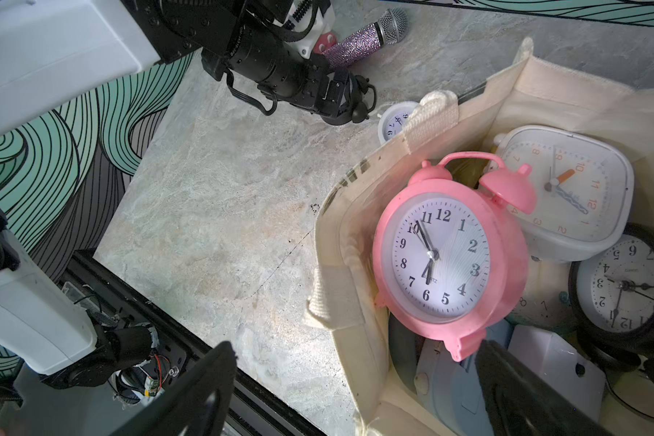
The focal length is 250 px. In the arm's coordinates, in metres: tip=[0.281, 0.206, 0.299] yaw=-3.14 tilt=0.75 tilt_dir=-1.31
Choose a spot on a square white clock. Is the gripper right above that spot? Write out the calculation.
Square white clock: at (570, 188)
Going straight down, the gripper lands at: (398, 303)
Gap right in the image ≈ 0.144 m
Gap up in the image ≈ 0.092 m
Image right, in the arm's axes = (cos(yaw), sin(yaw)) = (cos(-3.14), sin(-3.14)) = (-1.000, -0.002)
Image up, in the arm's axes = (-sin(yaw), cos(yaw)) = (0.002, -1.000)
Move = gap right × image right + gap up × image up = 0.144 × (-1.000, -0.002) + 0.092 × (0.002, -1.000) = (-0.144, -0.092) m
Target = tip + move = (0.281, 0.206) + (-0.144, -0.092) = (0.137, 0.114) m
Length of the move = √((-0.144)² + (-0.092)²) = 0.171 m
Lined up (within 0.02 m)? 0.171 ≥ 0.02, so no
